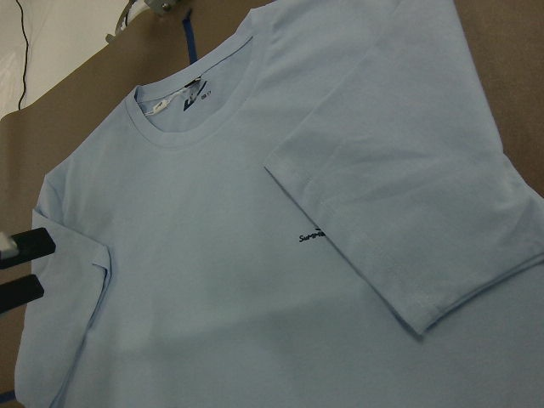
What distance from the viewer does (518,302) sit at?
224 mm

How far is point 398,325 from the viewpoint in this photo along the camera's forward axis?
0.252 metres

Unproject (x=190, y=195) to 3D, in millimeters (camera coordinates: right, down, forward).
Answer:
(-78, -7, 375)

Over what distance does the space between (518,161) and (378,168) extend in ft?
0.284

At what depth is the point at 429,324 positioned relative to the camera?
0.243 metres

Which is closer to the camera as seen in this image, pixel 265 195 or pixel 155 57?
pixel 265 195

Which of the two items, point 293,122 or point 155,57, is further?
point 155,57

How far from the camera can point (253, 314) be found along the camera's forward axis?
0.306 metres

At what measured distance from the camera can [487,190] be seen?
0.804 feet

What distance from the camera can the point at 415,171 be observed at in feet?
0.891

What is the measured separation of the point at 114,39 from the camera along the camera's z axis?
52.0cm

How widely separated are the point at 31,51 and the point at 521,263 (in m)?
1.031

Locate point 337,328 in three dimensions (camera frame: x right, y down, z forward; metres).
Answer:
(0.044, 0.087, 0.271)

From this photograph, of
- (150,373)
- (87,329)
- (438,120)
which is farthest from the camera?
(87,329)

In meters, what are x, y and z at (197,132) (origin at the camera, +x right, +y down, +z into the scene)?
(-0.075, -0.071, 0.393)

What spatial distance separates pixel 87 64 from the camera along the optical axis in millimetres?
537

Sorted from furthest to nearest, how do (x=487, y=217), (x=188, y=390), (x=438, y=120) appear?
(x=188, y=390) > (x=438, y=120) > (x=487, y=217)

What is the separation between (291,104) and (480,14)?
0.155m

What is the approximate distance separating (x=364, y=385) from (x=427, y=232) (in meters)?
0.107

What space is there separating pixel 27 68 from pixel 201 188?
76.0 cm

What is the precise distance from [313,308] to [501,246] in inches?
5.05

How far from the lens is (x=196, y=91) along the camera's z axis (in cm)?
41.2

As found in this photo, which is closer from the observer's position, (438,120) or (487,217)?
(487,217)
